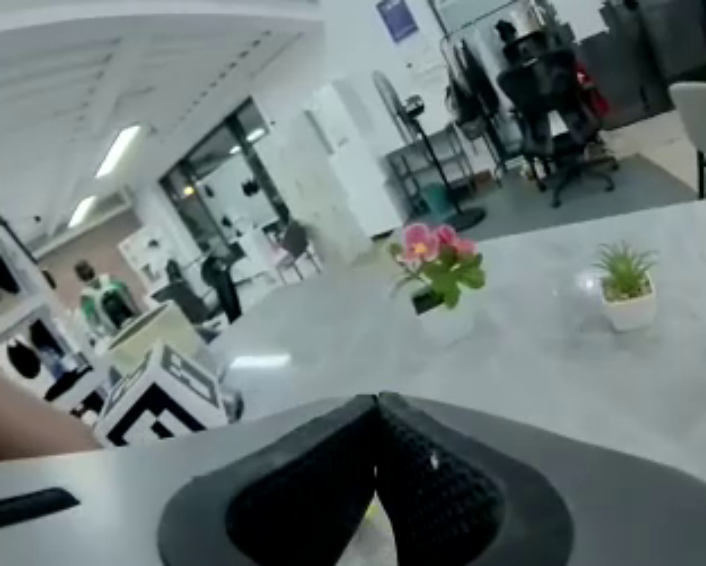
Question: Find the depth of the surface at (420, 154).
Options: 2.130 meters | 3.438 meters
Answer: 3.438 meters

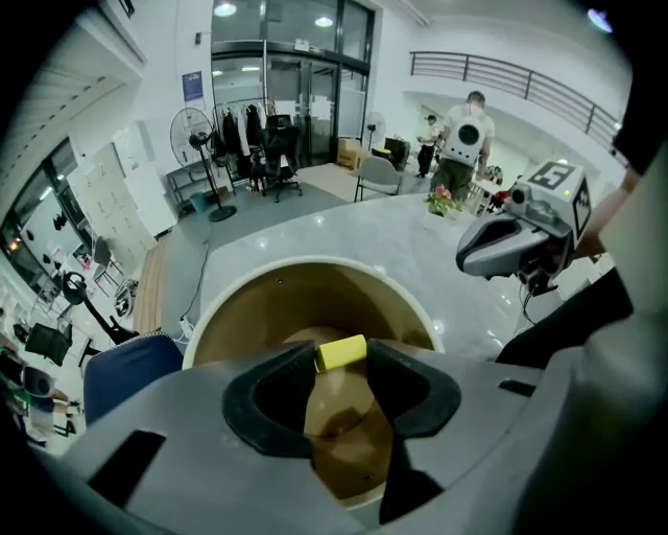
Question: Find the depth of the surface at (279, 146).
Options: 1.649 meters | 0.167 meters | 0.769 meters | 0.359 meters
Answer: 1.649 meters

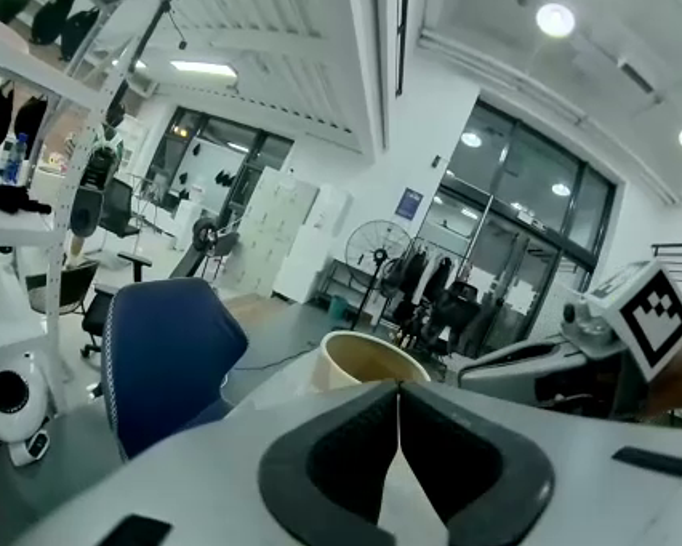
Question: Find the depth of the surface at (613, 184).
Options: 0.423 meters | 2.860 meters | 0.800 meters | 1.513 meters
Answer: 2.860 meters

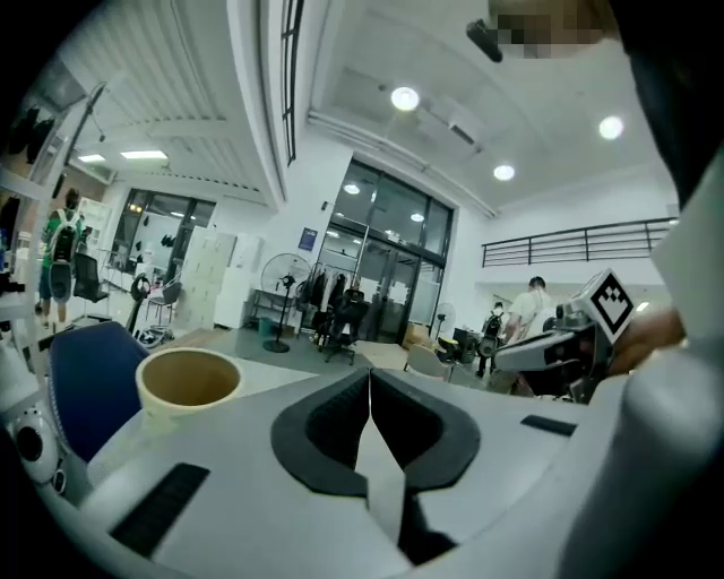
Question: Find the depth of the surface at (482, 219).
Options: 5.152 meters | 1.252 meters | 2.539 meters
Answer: 5.152 meters

